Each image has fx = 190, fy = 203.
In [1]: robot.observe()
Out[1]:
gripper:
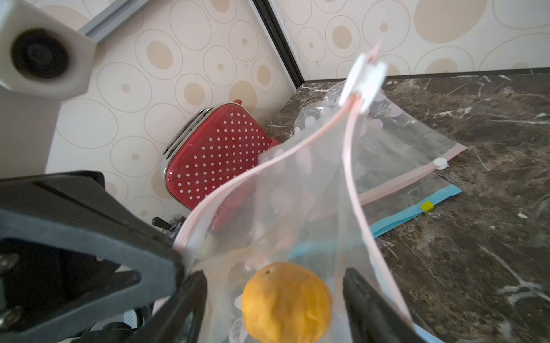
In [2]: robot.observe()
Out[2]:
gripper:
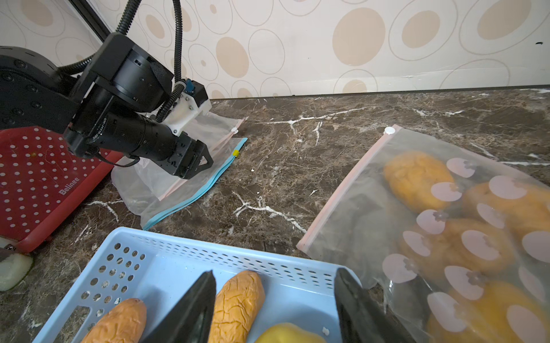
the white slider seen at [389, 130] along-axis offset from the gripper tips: 25.3 cm
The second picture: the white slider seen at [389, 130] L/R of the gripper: right
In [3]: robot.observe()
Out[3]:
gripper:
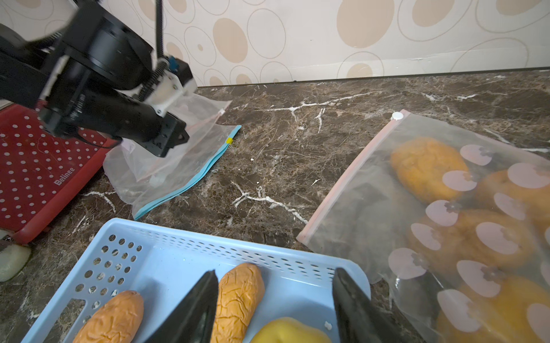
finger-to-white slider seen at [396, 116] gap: 30.9 cm
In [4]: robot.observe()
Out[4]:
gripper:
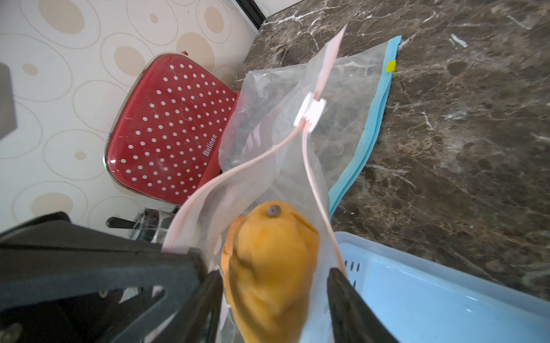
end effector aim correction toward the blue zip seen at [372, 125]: 11.8 cm to the right, then 3.0 cm up
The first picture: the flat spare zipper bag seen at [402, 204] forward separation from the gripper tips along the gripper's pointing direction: 18.3 cm
